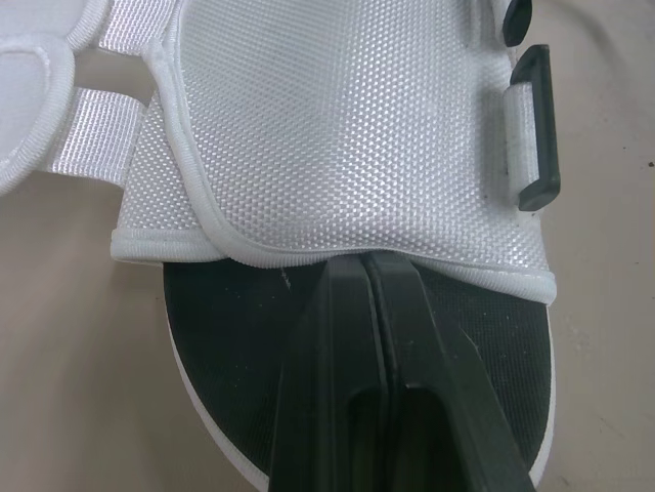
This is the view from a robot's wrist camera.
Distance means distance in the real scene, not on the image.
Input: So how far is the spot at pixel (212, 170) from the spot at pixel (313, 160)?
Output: 2.6 cm
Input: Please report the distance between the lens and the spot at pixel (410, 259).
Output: 8.6 cm
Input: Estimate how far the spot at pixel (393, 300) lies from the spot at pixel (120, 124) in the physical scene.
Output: 8.7 cm
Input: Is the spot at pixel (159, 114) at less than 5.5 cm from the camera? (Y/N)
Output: N
